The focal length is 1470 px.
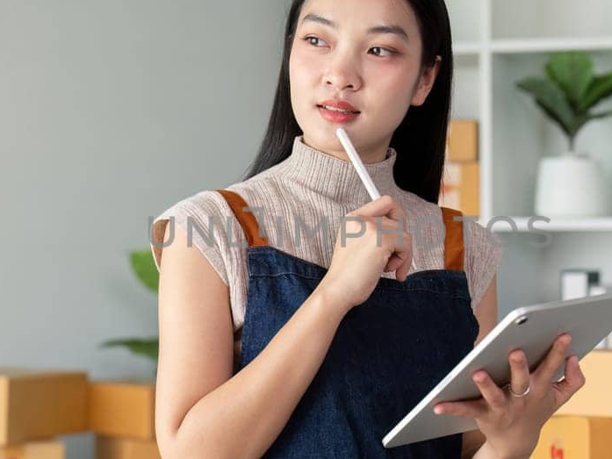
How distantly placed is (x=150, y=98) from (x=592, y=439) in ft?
7.91

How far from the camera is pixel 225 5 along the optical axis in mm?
4406

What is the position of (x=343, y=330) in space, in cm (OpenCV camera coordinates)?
(4, 9, 136)

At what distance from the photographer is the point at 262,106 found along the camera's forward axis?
4.48 m

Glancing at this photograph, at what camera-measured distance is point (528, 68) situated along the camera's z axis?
4004 mm

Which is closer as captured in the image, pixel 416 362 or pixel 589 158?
pixel 416 362

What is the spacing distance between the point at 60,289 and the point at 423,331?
9.57 feet

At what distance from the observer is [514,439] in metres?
1.41

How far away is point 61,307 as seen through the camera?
13.8 feet

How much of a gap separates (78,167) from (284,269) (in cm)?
294

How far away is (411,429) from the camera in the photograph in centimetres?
131

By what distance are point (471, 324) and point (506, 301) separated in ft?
9.41

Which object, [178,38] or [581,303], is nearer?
[581,303]

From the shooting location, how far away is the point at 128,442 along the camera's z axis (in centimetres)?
379

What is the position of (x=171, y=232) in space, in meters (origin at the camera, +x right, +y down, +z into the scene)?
(-0.12, 0.00, 1.35)

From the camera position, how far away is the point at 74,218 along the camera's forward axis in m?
4.23

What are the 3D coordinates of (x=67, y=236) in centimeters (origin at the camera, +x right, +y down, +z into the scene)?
(-68, 2, 422)

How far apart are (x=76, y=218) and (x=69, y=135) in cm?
24

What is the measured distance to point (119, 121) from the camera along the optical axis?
4282mm

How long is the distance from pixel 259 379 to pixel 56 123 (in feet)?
9.94
